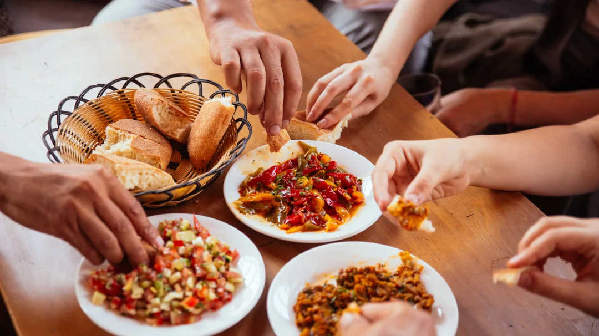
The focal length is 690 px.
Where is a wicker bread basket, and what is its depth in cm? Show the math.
Position in the image: (121, 105)
Edges: (49, 118), (247, 141)
Span in the image = √((247 - 49)² + (141 - 118)²) = 199 px
Real span ≈ 25.7 cm
Depth = focal length × real span / span in the image = 690 × 25.7 / 199 = 89.1 cm
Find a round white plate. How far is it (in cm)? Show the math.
Position in the image: (292, 152)
Edges: (225, 181), (374, 199)
Span in the image = √((374 - 225)² + (199 - 181)²) = 150 px
Real span ≈ 19.0 cm
Depth = focal length × real span / span in the image = 690 × 19.0 / 150 = 87.4 cm
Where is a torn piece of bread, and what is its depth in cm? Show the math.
Position in the image: (133, 172)
Edges: (89, 158), (173, 184)
Span in the image = √((173 - 89)² + (184 - 158)²) = 88 px
Real span ≈ 10.2 cm
Depth = focal length × real span / span in the image = 690 × 10.2 / 88 = 80.0 cm
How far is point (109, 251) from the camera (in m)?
0.708
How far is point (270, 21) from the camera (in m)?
1.223
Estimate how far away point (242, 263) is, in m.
0.765
